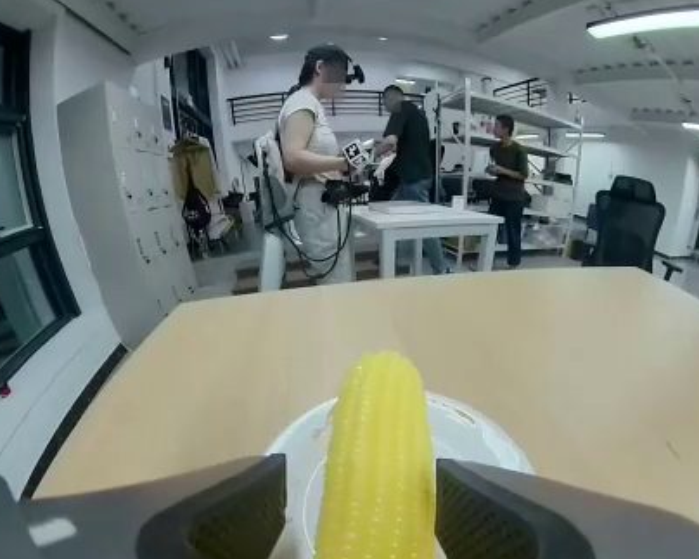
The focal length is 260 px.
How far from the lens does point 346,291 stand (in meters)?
0.370

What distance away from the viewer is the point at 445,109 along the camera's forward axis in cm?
271.9

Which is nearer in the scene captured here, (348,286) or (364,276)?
(348,286)

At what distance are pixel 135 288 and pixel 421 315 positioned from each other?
2.002 m

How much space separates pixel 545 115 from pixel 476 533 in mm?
3880

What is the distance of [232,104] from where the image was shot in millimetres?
5676

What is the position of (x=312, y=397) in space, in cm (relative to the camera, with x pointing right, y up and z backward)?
(-2.8, -8.5, -17.7)

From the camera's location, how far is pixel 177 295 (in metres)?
1.975

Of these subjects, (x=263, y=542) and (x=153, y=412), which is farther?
(x=153, y=412)

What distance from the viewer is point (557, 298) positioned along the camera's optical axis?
0.306 meters

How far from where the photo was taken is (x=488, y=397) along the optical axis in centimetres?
15.9

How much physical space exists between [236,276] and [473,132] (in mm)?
2959

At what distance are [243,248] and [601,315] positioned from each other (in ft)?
10.679

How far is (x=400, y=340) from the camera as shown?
0.789ft

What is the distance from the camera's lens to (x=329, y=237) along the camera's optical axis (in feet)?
3.712

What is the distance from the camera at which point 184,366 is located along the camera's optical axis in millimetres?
225

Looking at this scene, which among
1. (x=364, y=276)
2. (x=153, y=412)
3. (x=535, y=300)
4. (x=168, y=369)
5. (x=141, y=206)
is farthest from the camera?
(x=364, y=276)

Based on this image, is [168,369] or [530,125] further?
[530,125]

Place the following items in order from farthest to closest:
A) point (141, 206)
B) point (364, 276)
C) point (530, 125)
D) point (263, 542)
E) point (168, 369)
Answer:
point (530, 125), point (364, 276), point (141, 206), point (168, 369), point (263, 542)

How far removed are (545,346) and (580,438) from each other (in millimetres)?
112

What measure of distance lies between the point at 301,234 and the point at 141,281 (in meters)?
1.293

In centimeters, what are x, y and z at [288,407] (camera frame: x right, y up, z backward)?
(-4.5, -9.0, -16.8)

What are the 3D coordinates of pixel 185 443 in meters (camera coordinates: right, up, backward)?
(-0.113, -0.105, -0.138)
